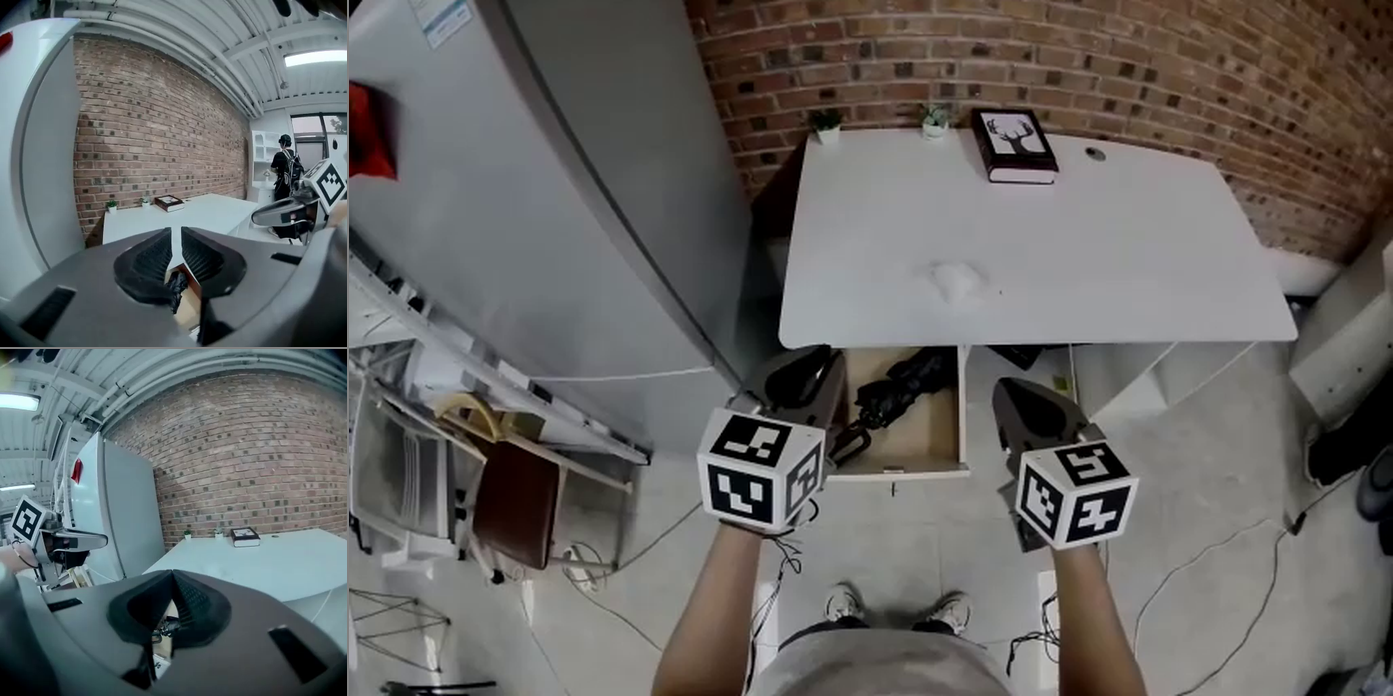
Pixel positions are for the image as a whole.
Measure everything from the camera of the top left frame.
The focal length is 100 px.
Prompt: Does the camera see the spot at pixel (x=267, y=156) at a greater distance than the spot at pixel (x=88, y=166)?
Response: yes

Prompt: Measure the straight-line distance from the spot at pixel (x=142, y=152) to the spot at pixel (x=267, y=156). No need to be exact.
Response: 236 cm

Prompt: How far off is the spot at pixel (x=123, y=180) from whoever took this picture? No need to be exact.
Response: 74 cm

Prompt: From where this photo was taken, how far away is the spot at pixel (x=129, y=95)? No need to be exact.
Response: 71 cm

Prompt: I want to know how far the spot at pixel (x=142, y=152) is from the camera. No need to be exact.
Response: 81 cm

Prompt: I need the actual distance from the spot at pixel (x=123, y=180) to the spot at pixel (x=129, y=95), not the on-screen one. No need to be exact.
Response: 72 cm

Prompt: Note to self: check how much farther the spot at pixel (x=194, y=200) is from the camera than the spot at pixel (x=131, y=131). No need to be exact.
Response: 27 cm

